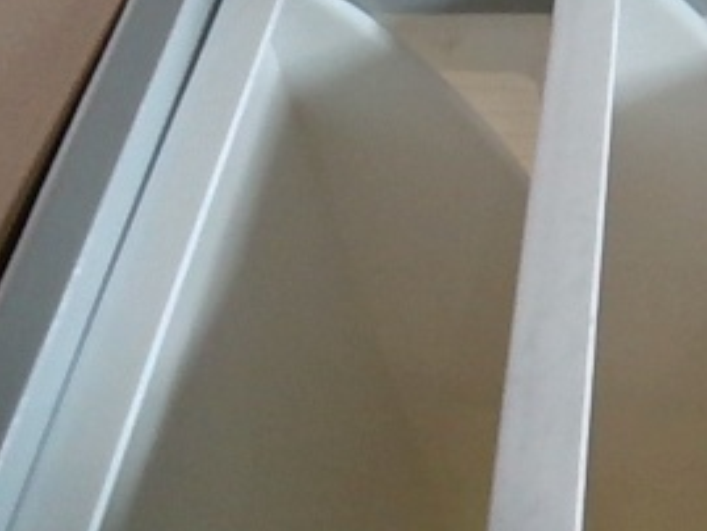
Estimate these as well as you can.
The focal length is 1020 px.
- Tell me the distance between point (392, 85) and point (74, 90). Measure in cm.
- 6.4 cm.
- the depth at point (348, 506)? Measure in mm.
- 271 mm.
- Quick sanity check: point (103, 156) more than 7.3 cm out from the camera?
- Yes.
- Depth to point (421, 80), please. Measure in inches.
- 8.7 in.
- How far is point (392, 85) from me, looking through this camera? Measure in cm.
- 22.2 cm.
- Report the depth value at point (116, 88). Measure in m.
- 0.190 m.
